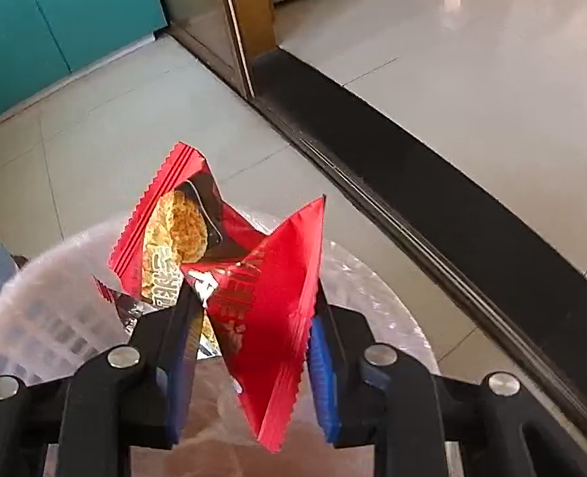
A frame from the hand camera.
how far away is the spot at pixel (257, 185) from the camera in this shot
~0.918 meters
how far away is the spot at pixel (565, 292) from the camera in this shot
~0.644 meters
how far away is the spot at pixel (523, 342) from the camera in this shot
~0.611 meters
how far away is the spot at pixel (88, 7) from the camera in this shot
~1.161 meters
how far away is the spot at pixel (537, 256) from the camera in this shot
~0.696 meters
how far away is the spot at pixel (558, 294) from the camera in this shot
~0.644 meters
